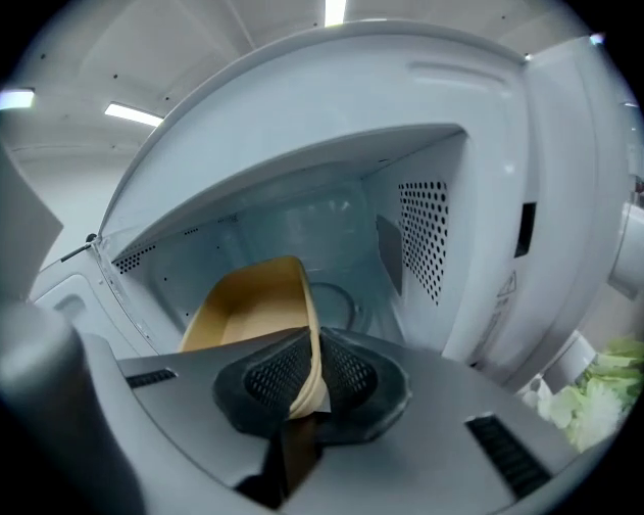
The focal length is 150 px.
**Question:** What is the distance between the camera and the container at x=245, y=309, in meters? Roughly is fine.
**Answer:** Roughly 0.17 m.

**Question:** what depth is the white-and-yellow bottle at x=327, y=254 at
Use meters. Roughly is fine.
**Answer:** The camera can't see the white-and-yellow bottle from here.

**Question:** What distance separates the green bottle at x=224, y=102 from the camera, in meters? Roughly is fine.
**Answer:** I can't answer that: there isn't a green bottle in the photo.

